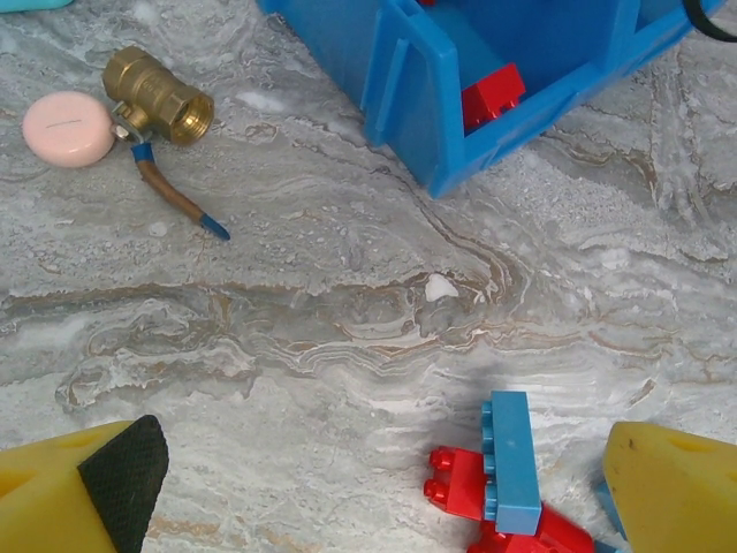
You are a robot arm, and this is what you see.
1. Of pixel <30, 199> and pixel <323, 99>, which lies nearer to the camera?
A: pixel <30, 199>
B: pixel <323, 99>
A
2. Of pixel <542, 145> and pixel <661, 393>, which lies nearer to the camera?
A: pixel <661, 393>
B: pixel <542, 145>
A
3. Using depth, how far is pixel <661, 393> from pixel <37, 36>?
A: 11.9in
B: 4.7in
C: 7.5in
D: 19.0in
D
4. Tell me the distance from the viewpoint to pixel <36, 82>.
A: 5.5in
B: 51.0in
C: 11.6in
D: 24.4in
C
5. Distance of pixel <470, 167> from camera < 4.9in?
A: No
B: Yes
A
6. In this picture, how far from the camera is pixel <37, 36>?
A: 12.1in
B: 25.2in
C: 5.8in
A
